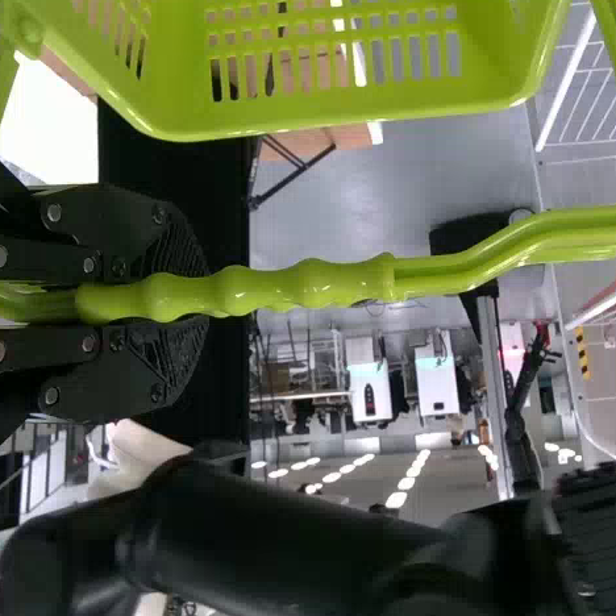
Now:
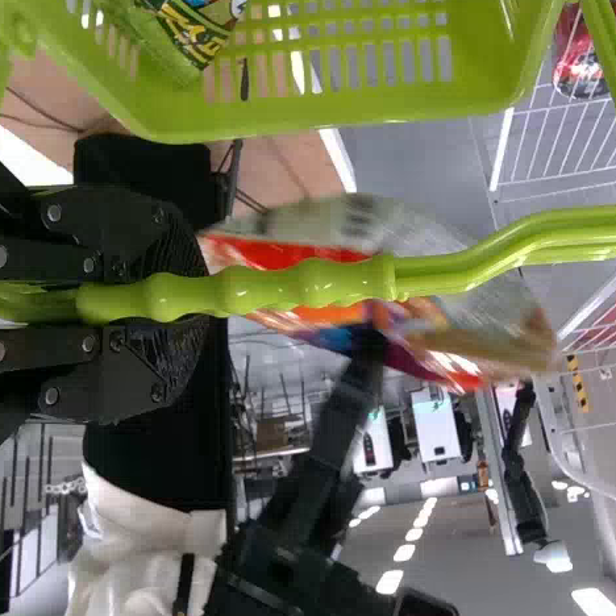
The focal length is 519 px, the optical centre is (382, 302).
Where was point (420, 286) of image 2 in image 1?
moved
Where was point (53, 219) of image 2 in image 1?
on the gripper
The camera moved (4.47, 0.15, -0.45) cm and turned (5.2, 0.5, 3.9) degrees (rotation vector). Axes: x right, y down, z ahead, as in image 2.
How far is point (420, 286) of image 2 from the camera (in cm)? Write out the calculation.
In image 1: it moved, so can't triangulate
Depth ≈ 15.0 cm
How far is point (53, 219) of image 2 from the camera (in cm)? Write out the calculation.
In image 1: it moves with the camera, so can't triangulate
Depth ≈ 12.8 cm
